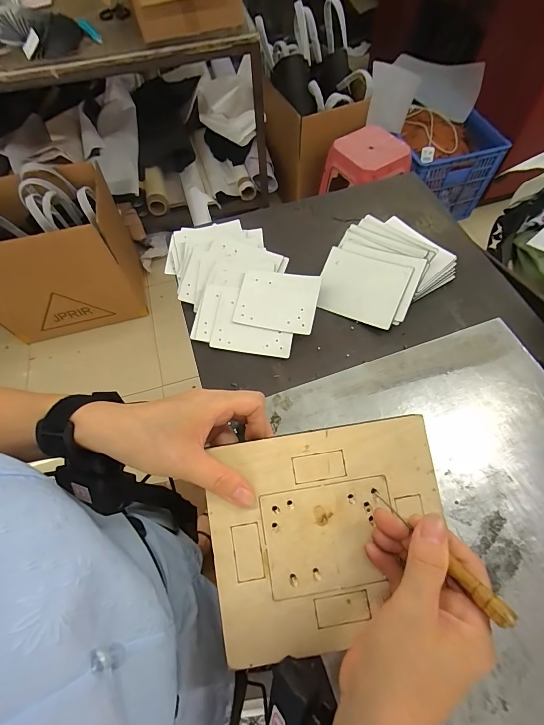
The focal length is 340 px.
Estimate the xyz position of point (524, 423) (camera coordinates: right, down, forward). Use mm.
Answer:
(253, 61, 343)

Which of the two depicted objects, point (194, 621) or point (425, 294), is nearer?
point (194, 621)

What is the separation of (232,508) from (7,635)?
0.14 meters

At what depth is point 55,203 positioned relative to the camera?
1330mm

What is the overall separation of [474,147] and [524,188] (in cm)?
72.6

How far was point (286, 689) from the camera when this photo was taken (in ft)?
0.74

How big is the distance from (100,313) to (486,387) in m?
1.59

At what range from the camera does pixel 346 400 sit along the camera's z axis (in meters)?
0.36

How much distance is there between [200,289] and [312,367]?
181 millimetres

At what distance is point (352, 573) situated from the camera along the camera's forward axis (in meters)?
0.26

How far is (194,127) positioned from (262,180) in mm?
501

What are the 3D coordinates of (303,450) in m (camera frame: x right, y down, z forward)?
(0.025, 0.070, 0.272)

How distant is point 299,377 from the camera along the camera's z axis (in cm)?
41.2

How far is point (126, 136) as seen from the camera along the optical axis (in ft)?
5.38

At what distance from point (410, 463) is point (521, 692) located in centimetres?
17.7

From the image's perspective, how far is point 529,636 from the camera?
0.870ft

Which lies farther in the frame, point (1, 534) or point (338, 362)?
point (338, 362)

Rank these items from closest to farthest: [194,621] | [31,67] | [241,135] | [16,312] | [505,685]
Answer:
1. [505,685]
2. [194,621]
3. [31,67]
4. [16,312]
5. [241,135]

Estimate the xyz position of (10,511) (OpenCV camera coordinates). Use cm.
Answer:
(-14.6, 8.4, 19.2)

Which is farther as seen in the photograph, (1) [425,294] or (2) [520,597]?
(1) [425,294]

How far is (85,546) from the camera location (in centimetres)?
21.2

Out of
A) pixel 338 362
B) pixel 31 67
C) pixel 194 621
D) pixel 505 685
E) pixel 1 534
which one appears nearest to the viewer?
pixel 1 534

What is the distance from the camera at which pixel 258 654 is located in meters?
0.25
